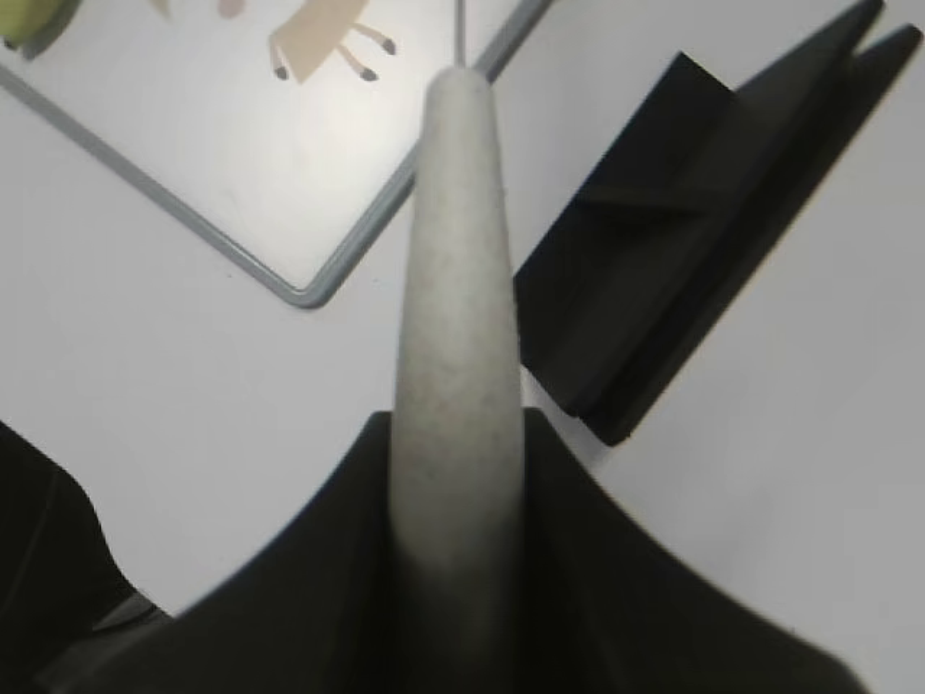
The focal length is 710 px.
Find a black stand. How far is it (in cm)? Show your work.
Location: (711, 169)
Endpoints: (548, 390), (807, 41)
Apparent span = sqrt((807 - 548)**2 + (390 - 41)**2) = 435 px
Physical span ~ 14.8 cm
Distance = focal length * physical span / apparent span = 710 * 14.8 / 435 = 24.2 cm
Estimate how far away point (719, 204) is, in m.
0.206
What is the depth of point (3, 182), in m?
0.321
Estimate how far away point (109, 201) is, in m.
0.322
